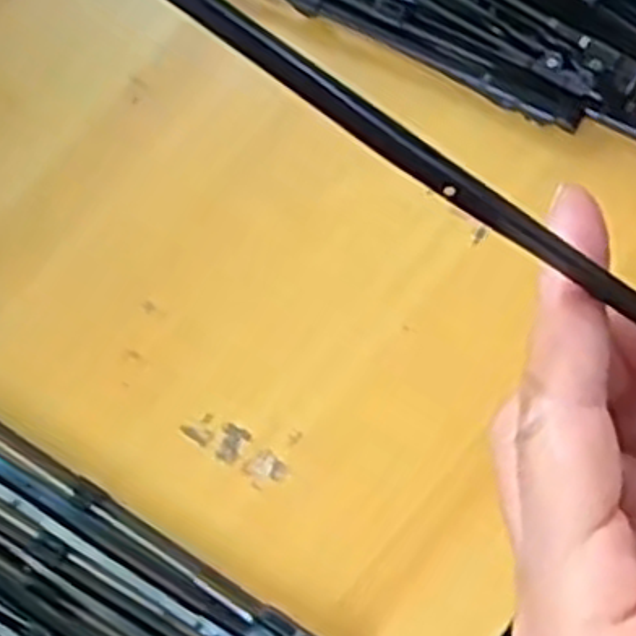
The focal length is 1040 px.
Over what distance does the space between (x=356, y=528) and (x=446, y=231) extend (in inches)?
3.35

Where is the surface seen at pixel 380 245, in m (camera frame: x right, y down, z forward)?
(0.018, -0.020, 0.292)

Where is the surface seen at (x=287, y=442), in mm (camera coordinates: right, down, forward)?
(-8, 34, 286)

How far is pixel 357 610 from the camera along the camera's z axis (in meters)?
0.27

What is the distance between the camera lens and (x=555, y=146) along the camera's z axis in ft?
0.95

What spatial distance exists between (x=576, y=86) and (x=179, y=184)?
115mm

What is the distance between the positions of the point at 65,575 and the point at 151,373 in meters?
0.06

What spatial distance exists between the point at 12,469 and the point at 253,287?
80mm

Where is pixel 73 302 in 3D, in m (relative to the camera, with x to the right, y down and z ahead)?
(-0.068, -0.004, 0.302)

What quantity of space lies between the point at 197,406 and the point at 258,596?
54mm

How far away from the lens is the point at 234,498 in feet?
0.93

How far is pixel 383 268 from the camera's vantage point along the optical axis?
0.29 metres

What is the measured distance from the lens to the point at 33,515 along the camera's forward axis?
11.30 inches

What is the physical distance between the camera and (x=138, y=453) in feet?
0.95

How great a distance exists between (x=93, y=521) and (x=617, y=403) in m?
0.14

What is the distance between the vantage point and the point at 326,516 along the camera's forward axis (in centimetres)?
28.0

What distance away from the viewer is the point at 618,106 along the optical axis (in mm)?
283

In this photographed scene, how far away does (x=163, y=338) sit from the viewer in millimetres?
297
